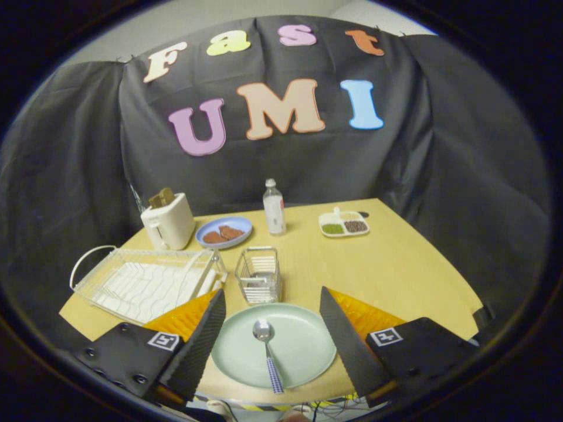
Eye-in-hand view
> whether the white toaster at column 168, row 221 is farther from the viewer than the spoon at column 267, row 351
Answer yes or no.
yes
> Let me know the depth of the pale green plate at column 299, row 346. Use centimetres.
23.7 cm
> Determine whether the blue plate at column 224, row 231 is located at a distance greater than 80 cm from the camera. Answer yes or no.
no
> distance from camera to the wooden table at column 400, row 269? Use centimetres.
38.4 cm
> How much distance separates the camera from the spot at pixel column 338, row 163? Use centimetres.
82.0 cm
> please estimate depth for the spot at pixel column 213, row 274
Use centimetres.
41.2 cm
